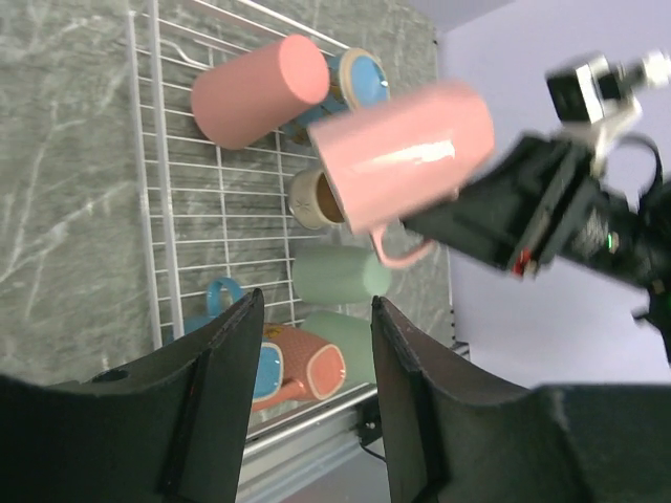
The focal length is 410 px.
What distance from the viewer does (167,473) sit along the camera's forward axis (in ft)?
0.223

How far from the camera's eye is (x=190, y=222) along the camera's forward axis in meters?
0.463

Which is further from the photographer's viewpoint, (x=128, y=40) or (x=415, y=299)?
(x=415, y=299)

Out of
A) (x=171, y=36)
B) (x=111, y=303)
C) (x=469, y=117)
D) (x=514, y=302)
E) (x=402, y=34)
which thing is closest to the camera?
(x=469, y=117)

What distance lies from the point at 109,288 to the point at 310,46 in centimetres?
30.0

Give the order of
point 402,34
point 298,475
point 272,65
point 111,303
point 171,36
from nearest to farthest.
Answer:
point 272,65, point 111,303, point 171,36, point 298,475, point 402,34

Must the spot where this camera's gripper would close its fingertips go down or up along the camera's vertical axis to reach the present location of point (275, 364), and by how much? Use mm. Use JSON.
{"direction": "down", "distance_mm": 78}

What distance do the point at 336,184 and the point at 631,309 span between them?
72.4 cm

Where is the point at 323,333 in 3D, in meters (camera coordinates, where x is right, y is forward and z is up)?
(-0.013, 0.487, -0.094)

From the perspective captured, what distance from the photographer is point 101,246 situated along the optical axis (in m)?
0.397

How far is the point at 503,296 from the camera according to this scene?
874 mm

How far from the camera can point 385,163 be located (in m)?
0.243

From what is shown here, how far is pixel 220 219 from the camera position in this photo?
49.2 cm

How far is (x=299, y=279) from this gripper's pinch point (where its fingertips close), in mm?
358

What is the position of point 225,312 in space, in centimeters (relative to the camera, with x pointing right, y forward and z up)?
(-3.2, 12.2, -1.7)

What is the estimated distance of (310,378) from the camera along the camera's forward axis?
1.270ft

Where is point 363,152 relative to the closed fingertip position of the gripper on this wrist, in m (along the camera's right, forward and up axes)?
(0.023, 0.091, 0.077)

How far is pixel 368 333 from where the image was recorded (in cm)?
45.2

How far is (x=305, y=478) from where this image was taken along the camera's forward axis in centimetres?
57.3

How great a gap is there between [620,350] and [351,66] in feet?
2.278

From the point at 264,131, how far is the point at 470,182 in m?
0.227

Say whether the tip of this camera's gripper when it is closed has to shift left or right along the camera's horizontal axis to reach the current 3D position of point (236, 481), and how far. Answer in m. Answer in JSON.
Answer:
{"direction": "left", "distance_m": 0.021}

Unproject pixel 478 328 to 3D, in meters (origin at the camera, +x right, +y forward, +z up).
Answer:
(0.323, 0.916, -0.166)

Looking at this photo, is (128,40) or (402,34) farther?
(402,34)

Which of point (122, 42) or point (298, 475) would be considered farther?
point (298, 475)

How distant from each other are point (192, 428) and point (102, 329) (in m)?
0.377

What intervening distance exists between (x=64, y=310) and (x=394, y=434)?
1.255ft
